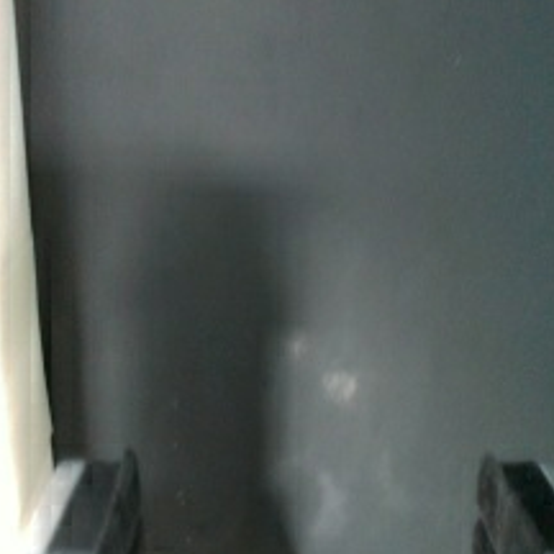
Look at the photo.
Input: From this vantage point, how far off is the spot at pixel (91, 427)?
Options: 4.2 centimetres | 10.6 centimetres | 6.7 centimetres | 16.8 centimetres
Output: 16.8 centimetres
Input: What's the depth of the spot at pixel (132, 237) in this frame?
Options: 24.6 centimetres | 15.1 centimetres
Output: 15.1 centimetres
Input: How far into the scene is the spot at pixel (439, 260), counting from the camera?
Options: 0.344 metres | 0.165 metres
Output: 0.165 metres
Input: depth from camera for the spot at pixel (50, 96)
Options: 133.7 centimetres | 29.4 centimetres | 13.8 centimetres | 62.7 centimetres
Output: 13.8 centimetres
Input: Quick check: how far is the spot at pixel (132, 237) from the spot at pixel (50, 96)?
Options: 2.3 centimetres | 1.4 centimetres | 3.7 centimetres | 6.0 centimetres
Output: 3.7 centimetres
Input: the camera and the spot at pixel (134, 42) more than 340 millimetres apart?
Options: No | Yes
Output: No
